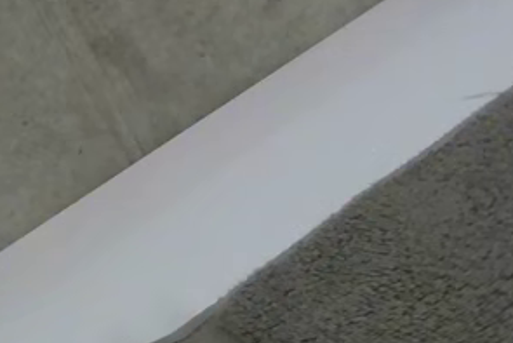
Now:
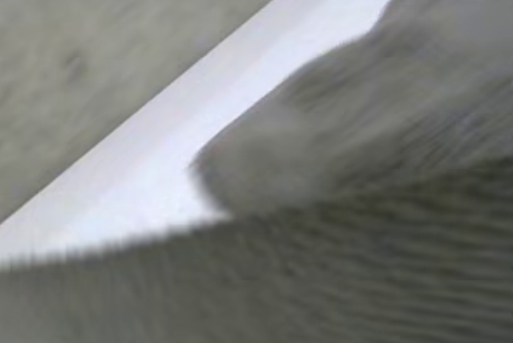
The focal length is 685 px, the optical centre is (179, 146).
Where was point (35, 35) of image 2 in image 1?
out of view
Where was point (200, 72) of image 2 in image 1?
[381, 16]
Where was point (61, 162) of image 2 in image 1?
[248, 79]
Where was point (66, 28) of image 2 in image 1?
out of view
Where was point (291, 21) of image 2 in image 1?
out of view
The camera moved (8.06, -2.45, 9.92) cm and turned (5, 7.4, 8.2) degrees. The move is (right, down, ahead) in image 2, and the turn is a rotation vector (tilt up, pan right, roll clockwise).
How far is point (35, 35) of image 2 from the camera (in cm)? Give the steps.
Same point in image 1: out of view, so can't triangulate
Estimated depth: about 62.1 cm
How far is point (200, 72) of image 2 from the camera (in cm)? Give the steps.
Same point in image 1: (381, 16)
Lens distortion: small
Corrected for the turn = (381, 16) rotated by (-5, -7.4, -8.2) degrees = (271, 60)
Parallax in x = 271 - 200 = 71 px
Pixels from centre = 271 - 179 = 92 px
Depth = (focal length * move right - pixels from centre * move ahead) / parallax = (685 * 8.06 - 92 * 9.92) / 71 = (5521.1 - 912.64) / 71 = 4608.46 / 71 = 64.9 cm
